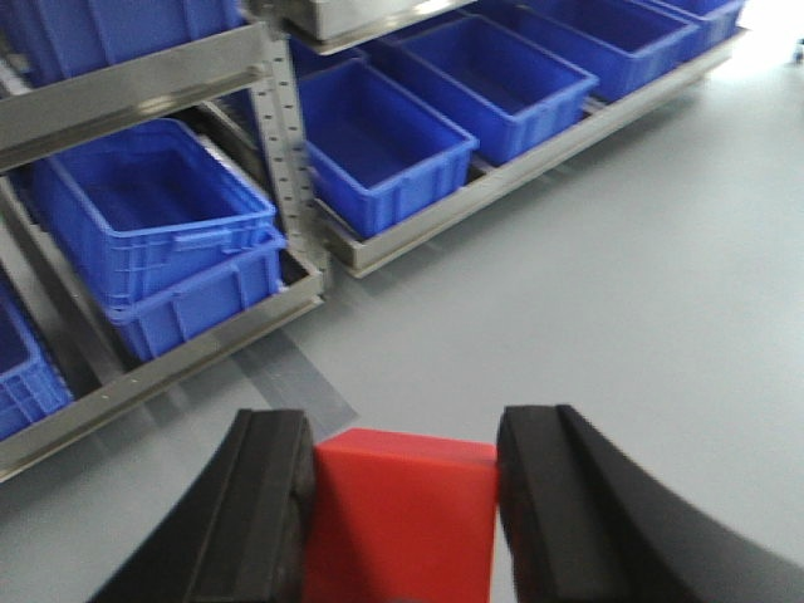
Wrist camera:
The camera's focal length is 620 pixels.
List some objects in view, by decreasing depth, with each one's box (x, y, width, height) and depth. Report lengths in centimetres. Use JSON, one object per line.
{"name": "blue plastic crate", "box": [467, 0, 228, 100], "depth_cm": 211.1}
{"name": "blue plastic crate", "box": [374, 16, 223, 149], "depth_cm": 198.3}
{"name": "blue plastic crate", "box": [300, 62, 177, 175], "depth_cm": 171.7}
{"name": "blue plastic crate", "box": [33, 119, 242, 189], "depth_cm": 139.6}
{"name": "metal shelving rack", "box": [0, 0, 328, 481], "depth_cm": 117.3}
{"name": "blue plastic crate", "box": [104, 227, 181, 134], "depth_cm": 116.0}
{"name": "blue plastic crate", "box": [0, 275, 73, 165], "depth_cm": 106.3}
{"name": "blue plastic crate", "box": [0, 0, 241, 85], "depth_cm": 86.3}

